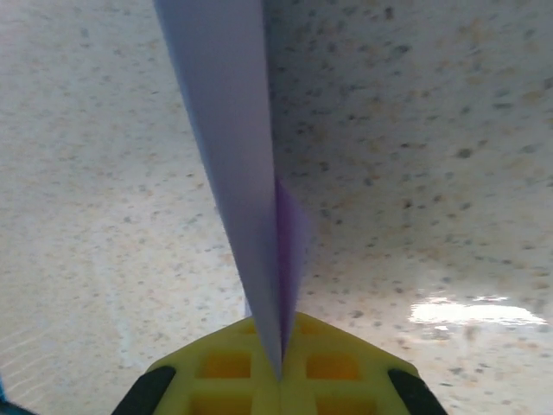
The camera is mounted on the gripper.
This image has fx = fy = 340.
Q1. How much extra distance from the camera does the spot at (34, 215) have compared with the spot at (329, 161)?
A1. 14 cm

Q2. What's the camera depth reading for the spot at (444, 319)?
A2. 11 cm

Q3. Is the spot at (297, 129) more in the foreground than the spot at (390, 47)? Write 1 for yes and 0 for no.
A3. 0

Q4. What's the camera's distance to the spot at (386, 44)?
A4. 10 cm

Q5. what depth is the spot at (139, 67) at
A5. 16 cm

